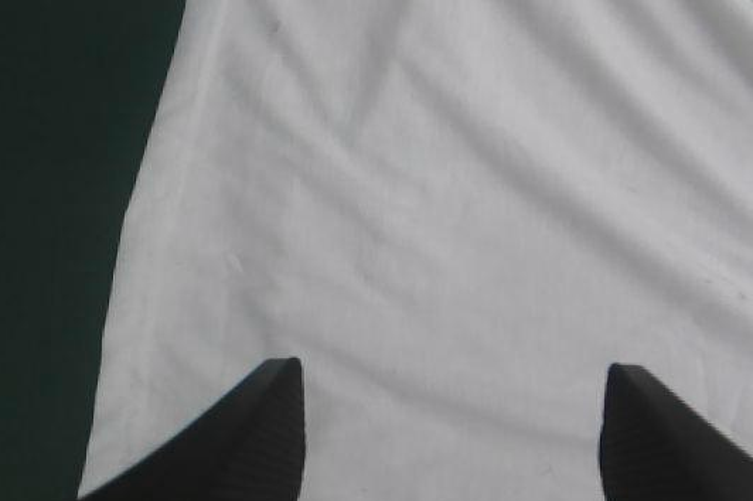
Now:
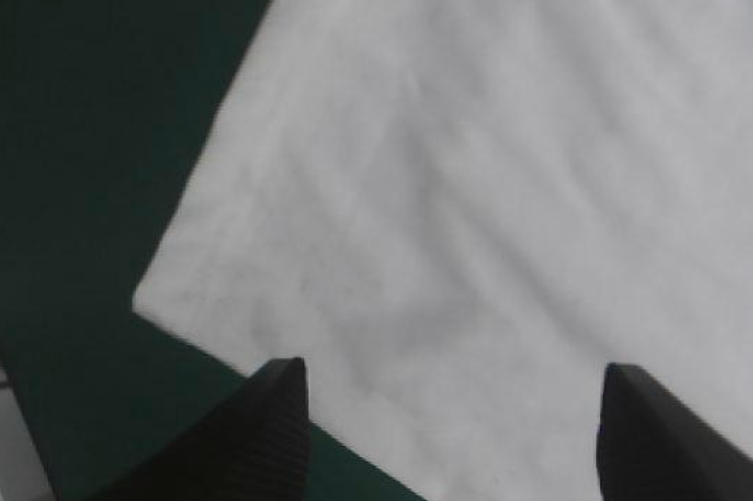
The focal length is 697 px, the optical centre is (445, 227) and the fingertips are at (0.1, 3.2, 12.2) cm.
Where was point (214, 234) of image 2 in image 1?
[125, 430]
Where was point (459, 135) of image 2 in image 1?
[277, 286]
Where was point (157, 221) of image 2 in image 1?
[82, 436]
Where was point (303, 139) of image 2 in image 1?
[170, 332]
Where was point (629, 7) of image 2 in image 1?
[360, 156]
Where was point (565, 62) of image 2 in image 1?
[332, 208]
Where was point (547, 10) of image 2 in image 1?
[307, 179]
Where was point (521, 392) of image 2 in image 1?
[387, 456]
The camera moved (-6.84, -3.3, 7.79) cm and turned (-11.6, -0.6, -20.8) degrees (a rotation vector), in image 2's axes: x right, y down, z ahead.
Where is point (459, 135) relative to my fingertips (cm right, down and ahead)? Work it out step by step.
Same point in image 1: (277, 286)
Lens distortion: small
Without the rotation = (277, 286) rotated by (11.6, 0.6, 20.8) degrees = (298, 84)
Parallax in x = 298 - 459 = -161 px
Pixels from centre = 298 - 445 = -147 px
Depth = (focal length * move right - pixels from centre * move ahead) / parallax = (697 * (-6.84) - (-147) * 7.79) / (-161) = (-4767.48 - (-1145.13)) / (-161) = -3622.35 / (-161) = 22.5 cm
Right of the camera = (x - centre x) * depth / focal length = (459 - 445) * 22.5 / 697 = 0.5 cm
Down from the camera = (y - centre y) * depth / focal length = (135 - 227) * 22.5 / 697 = -3.0 cm
Offset = (right, down, depth) - fingertips = (0.5, -3.0, 22.5) - (0.1, 3.2, 12.2) = (0.4, -6.2, 10.3) cm
Between the fingers? no
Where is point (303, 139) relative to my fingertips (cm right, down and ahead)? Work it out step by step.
Same point in image 1: (170, 332)
Lens distortion: small
Without the rotation = (170, 332) rotated by (11.6, 0.6, 20.8) degrees = (183, 90)
Parallax in x = 183 - 303 = -120 px
Pixels from centre = 183 - 445 = -262 px
Depth = (focal length * move right - pixels from centre * move ahead) / parallax = (697 * (-6.84) - (-262) * 7.79) / (-120) = (-4767.48 - (-2040.98)) / (-120) = -2726.5 / (-120) = 22.7 cm
Right of the camera = (x - centre x) * depth / focal length = (303 - 445) * 22.7 / 697 = -4.6 cm
Down from the camera = (y - centre y) * depth / focal length = (139 - 227) * 22.7 / 697 = -2.9 cm
Offset = (right, down, depth) - fingertips = (-4.6, -2.9, 22.7) - (0.1, 3.2, 12.2) = (-4.7, -6.1, 10.5) cm
Between the fingers? no
